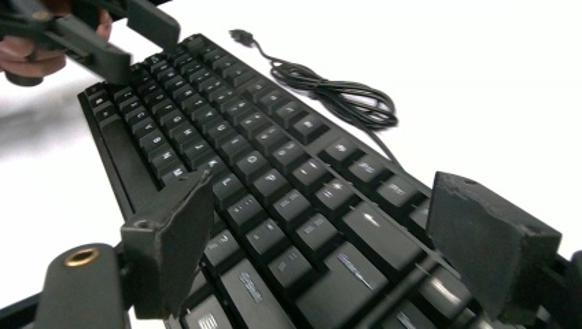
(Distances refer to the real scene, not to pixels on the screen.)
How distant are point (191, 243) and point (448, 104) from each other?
19.1 centimetres

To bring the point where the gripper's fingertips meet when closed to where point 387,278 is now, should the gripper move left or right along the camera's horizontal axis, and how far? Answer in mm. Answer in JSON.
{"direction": "right", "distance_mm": 29}

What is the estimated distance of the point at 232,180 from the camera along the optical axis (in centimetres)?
16.1

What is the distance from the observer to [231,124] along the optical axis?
7.88 inches

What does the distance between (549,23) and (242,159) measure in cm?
28.2

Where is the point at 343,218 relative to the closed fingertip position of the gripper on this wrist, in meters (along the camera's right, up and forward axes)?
(0.015, -0.018, 0.022)

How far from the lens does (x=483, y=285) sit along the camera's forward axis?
6.9 cm

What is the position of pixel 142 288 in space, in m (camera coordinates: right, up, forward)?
(-0.031, -0.026, 0.062)

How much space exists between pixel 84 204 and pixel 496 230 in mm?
219

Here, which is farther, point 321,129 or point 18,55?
point 18,55

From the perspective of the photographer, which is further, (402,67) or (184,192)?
(402,67)

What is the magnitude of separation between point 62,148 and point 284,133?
0.187 meters

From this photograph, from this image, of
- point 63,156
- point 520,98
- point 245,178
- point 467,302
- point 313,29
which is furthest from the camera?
point 313,29

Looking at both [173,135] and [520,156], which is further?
[173,135]

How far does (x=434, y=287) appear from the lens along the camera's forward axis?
0.110 m

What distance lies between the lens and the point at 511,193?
5.81 inches

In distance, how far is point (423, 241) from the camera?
12.5 centimetres

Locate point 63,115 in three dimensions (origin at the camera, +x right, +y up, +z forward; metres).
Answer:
(-0.207, 0.044, 0.270)

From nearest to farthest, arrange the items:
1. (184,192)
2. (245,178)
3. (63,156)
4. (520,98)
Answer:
1. (184,192)
2. (245,178)
3. (520,98)
4. (63,156)

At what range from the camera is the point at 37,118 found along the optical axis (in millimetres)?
274

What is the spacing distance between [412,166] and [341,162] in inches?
1.79

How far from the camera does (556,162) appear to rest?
0.511 ft

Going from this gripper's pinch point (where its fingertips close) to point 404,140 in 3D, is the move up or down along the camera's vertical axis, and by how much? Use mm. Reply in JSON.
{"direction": "up", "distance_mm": 22}

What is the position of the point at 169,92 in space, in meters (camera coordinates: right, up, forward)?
(-0.097, 0.057, 0.237)

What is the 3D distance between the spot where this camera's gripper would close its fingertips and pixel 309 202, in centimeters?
3.3

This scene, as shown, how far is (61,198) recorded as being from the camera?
200mm

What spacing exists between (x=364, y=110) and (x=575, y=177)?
0.384ft
